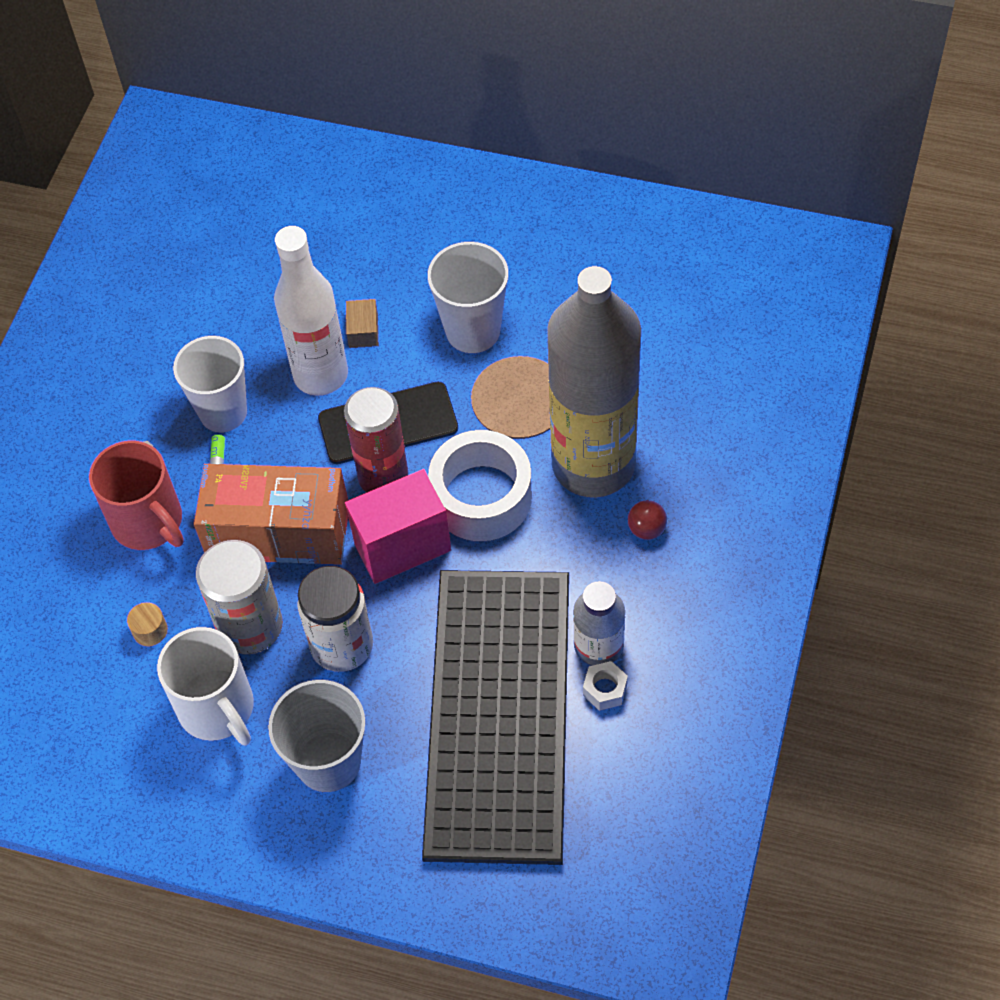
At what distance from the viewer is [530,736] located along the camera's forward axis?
1751 mm

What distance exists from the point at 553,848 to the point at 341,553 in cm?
37.8

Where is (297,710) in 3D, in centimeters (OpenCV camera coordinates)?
(-19.0, 19.7, 172.6)

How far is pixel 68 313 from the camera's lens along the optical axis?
2.044 meters

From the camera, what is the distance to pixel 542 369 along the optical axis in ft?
6.479

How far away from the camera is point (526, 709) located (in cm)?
176.2

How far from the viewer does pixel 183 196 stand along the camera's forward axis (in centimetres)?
212.2

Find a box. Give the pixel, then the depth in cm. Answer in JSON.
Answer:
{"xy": [275, 511], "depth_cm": 181.7}

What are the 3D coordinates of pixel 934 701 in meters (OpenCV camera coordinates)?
(0.639, 0.296, 2.707)

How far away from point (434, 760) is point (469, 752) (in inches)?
1.34

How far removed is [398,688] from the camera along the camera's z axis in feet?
5.895

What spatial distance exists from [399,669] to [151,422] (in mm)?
403

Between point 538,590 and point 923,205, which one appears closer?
point 538,590

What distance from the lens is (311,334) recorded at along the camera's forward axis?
6.163 ft

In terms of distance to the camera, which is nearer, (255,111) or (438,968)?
(255,111)

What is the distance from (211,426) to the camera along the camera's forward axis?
6.385 feet

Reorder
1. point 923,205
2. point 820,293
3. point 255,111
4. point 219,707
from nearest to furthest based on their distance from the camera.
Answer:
1. point 219,707
2. point 820,293
3. point 255,111
4. point 923,205

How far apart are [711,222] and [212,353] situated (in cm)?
58.0
